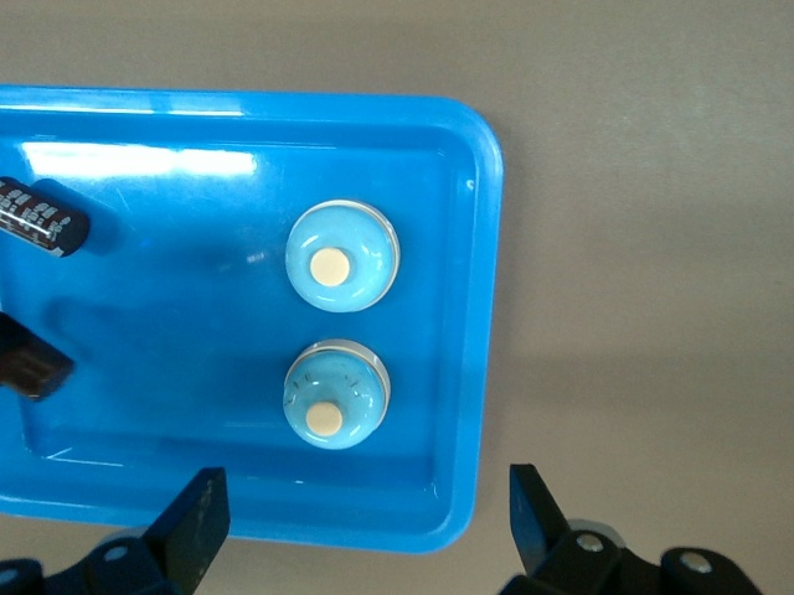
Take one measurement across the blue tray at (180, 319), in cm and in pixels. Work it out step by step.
Physical size ≈ 26.0 cm
Edges: (239, 536), (252, 93)
Size in the image = √((252 − 239)² + (536 − 93)²) = 443 px
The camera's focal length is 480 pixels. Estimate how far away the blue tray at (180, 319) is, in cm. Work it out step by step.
Distance from the camera = focal length × physical size / size in the image = 480 × 26.0 / 443 = 28.2 cm
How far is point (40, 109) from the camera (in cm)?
24.5
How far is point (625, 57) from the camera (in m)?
0.249
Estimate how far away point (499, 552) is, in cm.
32.5
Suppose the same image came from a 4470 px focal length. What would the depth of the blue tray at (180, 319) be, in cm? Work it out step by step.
Distance from the camera = focal length × physical size / size in the image = 4470 × 26.0 / 443 = 262.3 cm
